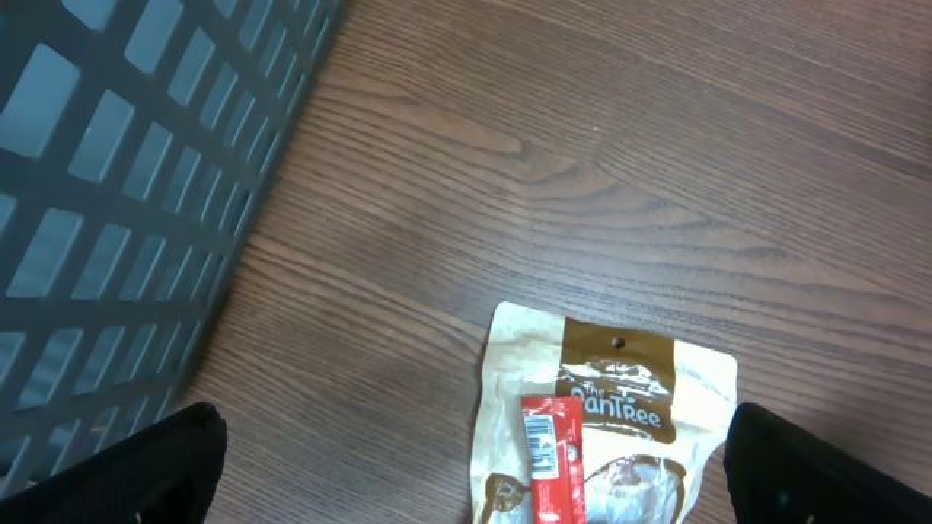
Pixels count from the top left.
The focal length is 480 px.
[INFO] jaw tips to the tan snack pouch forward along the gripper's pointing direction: 148 mm
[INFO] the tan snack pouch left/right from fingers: Right 109 mm
